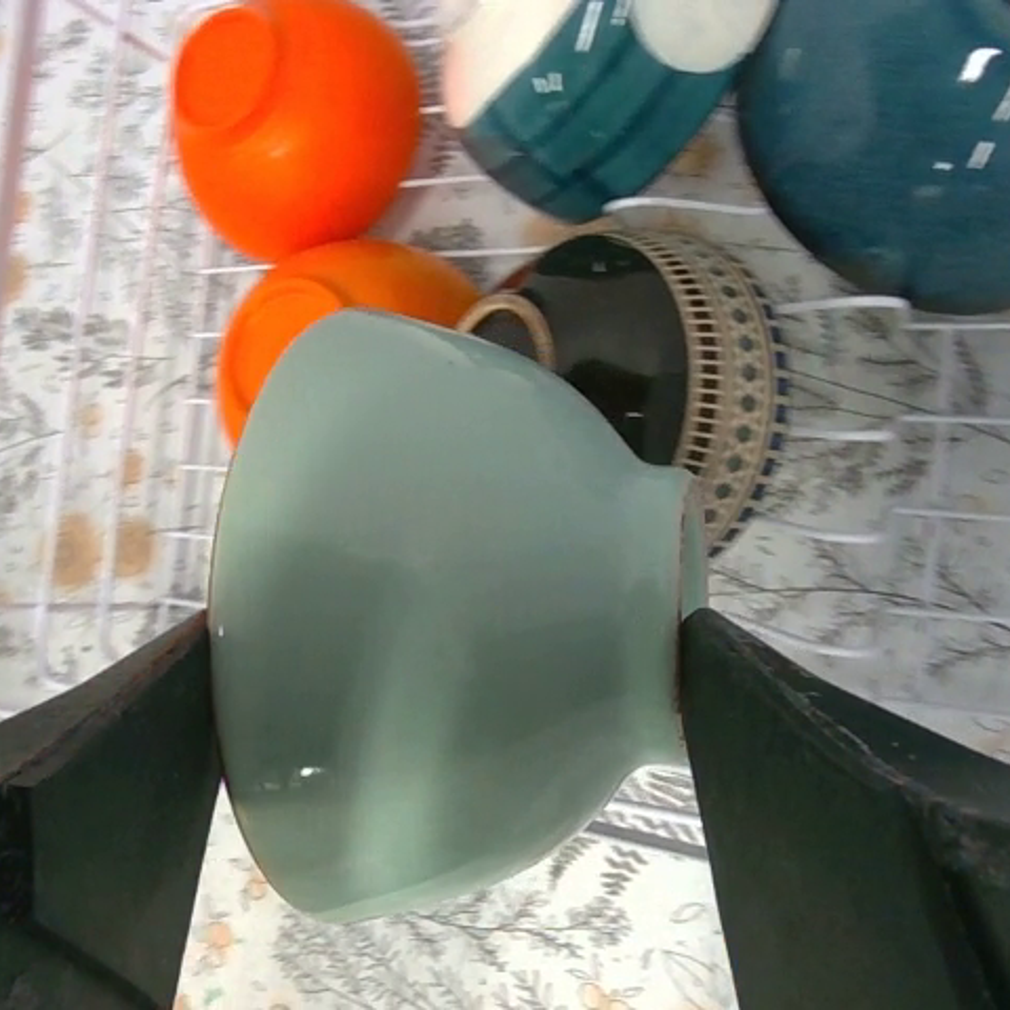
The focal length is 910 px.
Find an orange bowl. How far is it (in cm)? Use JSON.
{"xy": [293, 72], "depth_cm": 33.1}
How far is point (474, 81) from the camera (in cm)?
26.0
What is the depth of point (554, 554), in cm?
13.5
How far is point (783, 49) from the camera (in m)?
0.24
